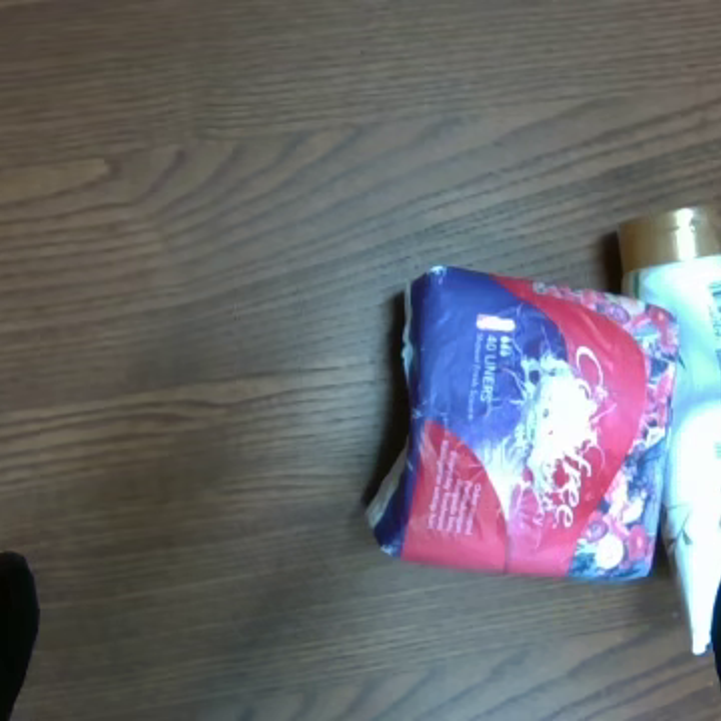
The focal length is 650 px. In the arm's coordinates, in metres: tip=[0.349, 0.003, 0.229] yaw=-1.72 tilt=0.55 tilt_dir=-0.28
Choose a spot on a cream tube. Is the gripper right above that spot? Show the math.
Cream tube: at (677, 269)
Going straight down, the gripper lands at: (324, 468)
Error right in the picture ~ 0.166 m
Error up in the picture ~ 0.098 m
Picture right, in the arm's axes = (cos(yaw), sin(yaw)) = (cos(-1.72), sin(-1.72)) = (-0.149, -0.989)
Picture up, in the arm's axes = (-sin(yaw), cos(yaw)) = (0.989, -0.149)
Move = error right * picture right + error up * picture up = 0.166 * (-0.149, -0.989) + 0.098 * (0.989, -0.149) = (0.072, -0.179) m
Target = tip + move = (0.349, 0.003) + (0.072, -0.179) = (0.421, -0.176) m
Length of the move = sqrt(0.072**2 + (-0.179)**2) = 0.193 m
Lined up (within 0.02 m)? 0.193 >= 0.02, so no
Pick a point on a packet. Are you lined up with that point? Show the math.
Packet: at (523, 487)
Going straight down, the gripper lands at: (324, 468)
Error right in the picture ~ 0.083 m
Error up in the picture ~ -0.004 m
Picture right, in the arm's axes = (cos(yaw), sin(yaw)) = (cos(-1.72), sin(-1.72)) = (-0.149, -0.989)
Picture up, in the arm's axes = (-sin(yaw), cos(yaw)) = (0.989, -0.149)
Move = error right * picture right + error up * picture up = 0.083 * (-0.149, -0.989) + (-0.004) * (0.989, -0.149) = (-0.016, -0.081) m
Target = tip + move = (0.349, 0.003) + (-0.016, -0.081) = (0.333, -0.078) m
Length of the move = sqrt((-0.016)**2 + (-0.081)**2) = 0.083 m
Lined up (within 0.02 m)? 0.083 >= 0.02, so no
